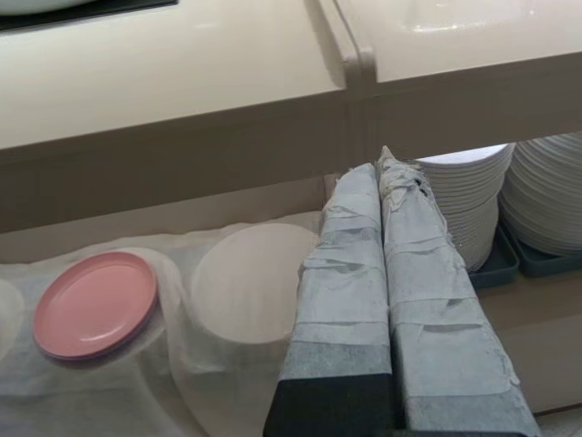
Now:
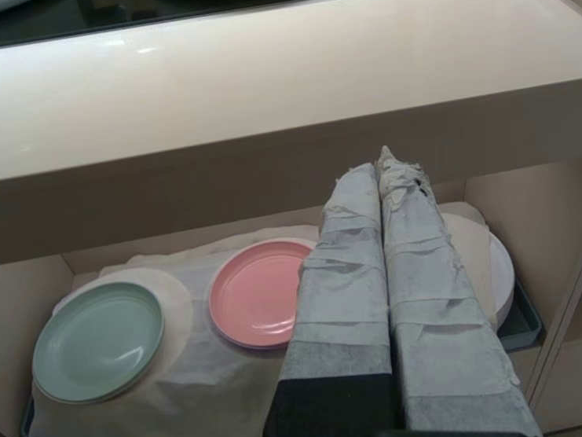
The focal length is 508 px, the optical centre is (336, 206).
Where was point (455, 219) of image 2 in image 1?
[297, 230]
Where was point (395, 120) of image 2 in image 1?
[74, 145]
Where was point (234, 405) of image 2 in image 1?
[45, 416]
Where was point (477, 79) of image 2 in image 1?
[166, 104]
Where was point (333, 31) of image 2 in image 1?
[80, 52]
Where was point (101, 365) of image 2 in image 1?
out of view
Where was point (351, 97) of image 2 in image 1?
[40, 123]
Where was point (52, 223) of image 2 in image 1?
out of view
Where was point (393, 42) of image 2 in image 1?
[122, 65]
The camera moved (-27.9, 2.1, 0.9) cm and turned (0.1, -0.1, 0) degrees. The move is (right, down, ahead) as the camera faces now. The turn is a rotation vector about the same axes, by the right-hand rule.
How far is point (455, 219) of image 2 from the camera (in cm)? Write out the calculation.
Same point in image 1: (297, 230)
Lens distortion: small
Corrected for the turn = (297, 230) rotated by (-0.1, 0.1, 0) degrees = (298, 231)
Disparity in x = 298 − 455 = -157 px
Pixels from centre = 298 − 336 = -38 px
Depth = (focal length × move right − pixels from centre × move ahead) ÷ disparity = (508 × (-27.9) − (-38) × 0.9) ÷ (-157) = (-14173.2 − (-34.2)) ÷ (-157) = -14139 ÷ (-157) = 90.1 cm
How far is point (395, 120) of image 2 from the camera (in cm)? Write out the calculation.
Same point in image 1: (74, 145)
Lens distortion: small
Corrected for the turn = (74, 145) rotated by (-0.1, 0.1, 0) degrees = (75, 146)
Disparity in x = 75 − 395 = -320 px
Pixels from centre = 75 − 336 = -261 px
Depth = (focal length × move right − pixels from centre × move ahead) ÷ disparity = (508 × (-27.9) − (-261) × 0.9) ÷ (-320) = (-14173.2 − (-234.9)) ÷ (-320) = -13938.3 ÷ (-320) = 43.6 cm
